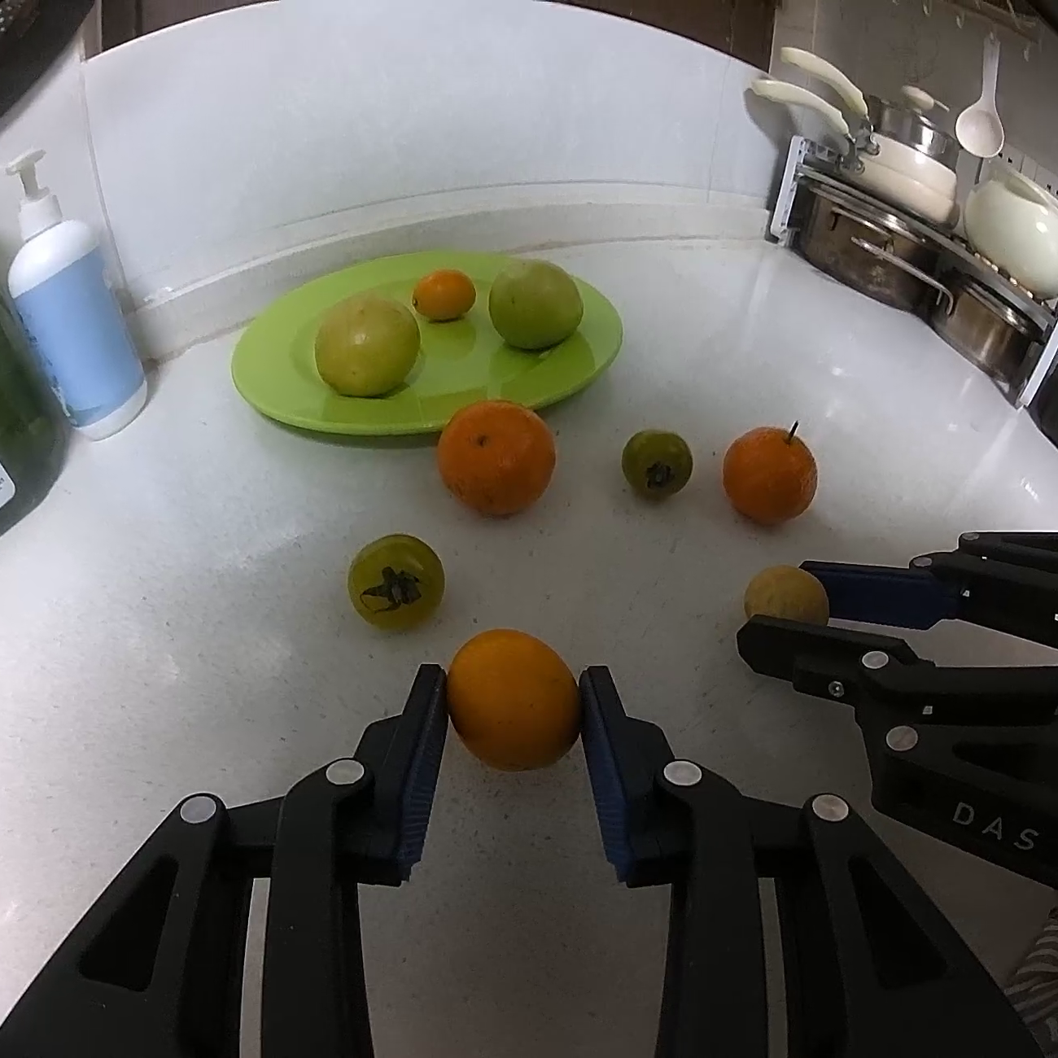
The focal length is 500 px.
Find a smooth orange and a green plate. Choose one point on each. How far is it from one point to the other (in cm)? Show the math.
Smooth orange: at (511, 692), depth ≈ 10.5 cm
Green plate: at (466, 365), depth ≈ 24.7 cm
Gap across the image ≈ 12.9 cm
Depth gap = 24.7 - 10.5 = 14.2 cm
Total distance = sqrt(gap across the image^2 + depth gap^2) = sqrt(12.9^2 + 14.2^2) = 19.2 cm
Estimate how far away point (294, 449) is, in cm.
21.2
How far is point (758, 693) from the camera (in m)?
0.146
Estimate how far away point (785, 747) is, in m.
0.134
